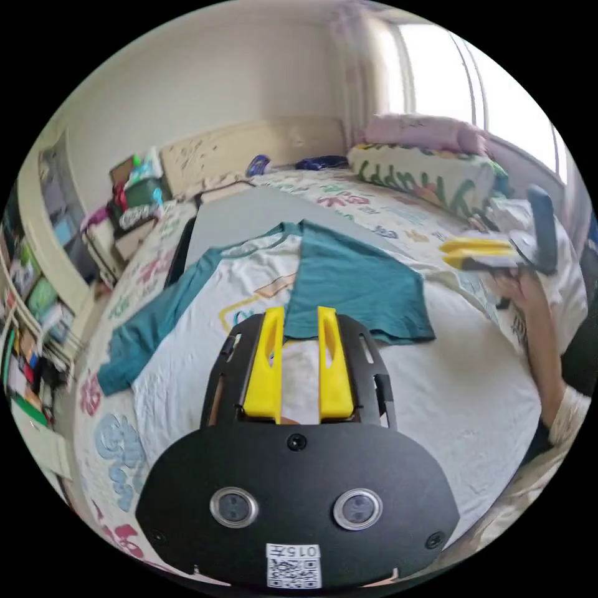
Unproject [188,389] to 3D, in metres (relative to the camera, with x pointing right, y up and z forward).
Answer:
(-0.171, -0.126, 0.209)

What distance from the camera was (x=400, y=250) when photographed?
39.0 centimetres

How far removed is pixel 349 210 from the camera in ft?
1.950

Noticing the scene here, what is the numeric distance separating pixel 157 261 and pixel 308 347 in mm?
686

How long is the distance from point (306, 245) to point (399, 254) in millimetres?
221

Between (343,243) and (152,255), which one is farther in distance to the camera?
(152,255)

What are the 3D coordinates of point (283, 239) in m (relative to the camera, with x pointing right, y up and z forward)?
(-0.053, 0.174, 0.448)

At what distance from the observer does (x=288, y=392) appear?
0.204m

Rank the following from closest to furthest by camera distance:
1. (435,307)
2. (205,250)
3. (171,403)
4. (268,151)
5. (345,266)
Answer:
1. (171,403)
2. (435,307)
3. (345,266)
4. (205,250)
5. (268,151)

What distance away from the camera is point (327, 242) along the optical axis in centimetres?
41.2

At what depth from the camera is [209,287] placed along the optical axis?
1.159 feet

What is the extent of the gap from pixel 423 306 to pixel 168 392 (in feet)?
1.475

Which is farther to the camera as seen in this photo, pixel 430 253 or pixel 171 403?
pixel 430 253

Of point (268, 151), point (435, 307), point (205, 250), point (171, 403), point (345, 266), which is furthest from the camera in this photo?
point (268, 151)

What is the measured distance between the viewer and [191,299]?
0.334 meters

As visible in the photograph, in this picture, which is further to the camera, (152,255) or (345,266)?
(152,255)

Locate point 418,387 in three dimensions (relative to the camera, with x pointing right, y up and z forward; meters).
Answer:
(0.155, -0.111, 0.187)

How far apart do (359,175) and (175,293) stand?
4.631ft

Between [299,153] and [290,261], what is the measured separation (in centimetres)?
222.1

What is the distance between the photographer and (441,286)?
29.9 cm

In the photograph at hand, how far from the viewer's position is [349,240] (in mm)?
397

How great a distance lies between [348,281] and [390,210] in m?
0.518

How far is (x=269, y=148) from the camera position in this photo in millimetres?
1555
